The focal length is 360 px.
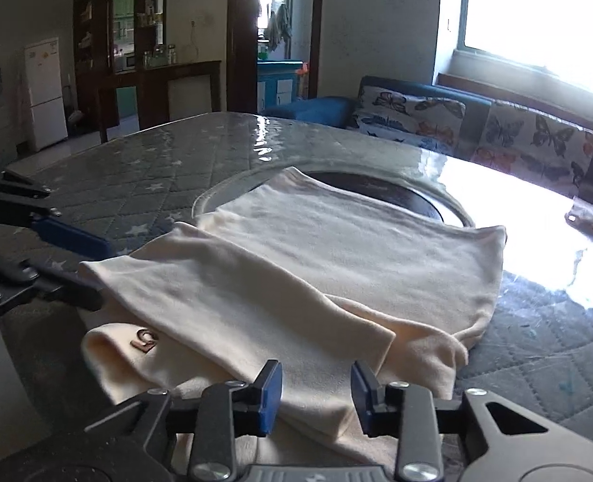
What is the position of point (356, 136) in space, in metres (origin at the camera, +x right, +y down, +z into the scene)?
(0.121, -0.217, 0.703)

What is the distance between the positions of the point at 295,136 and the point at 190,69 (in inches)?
95.67

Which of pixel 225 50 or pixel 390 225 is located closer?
pixel 390 225

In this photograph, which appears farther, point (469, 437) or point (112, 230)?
point (112, 230)

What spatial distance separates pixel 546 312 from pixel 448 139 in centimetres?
169.5

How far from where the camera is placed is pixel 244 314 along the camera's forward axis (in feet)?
0.736

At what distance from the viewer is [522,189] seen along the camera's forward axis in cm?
51.3

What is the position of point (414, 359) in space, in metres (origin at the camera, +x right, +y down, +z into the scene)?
(0.066, 0.065, 0.183)

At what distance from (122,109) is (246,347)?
449.6cm

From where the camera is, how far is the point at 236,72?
266.6cm

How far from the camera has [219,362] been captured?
180 millimetres

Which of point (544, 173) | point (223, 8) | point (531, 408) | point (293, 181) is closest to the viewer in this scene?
point (531, 408)

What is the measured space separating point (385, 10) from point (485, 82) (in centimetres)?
85.8

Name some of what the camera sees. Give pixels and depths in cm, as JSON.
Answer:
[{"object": "small brown logo", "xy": [146, 338], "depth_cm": 19.3}, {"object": "round dark inset", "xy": [392, 191], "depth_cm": 45.4}]

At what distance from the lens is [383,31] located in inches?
73.80

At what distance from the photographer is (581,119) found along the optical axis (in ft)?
5.277

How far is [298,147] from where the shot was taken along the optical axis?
60.9 cm

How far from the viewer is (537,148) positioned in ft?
4.734
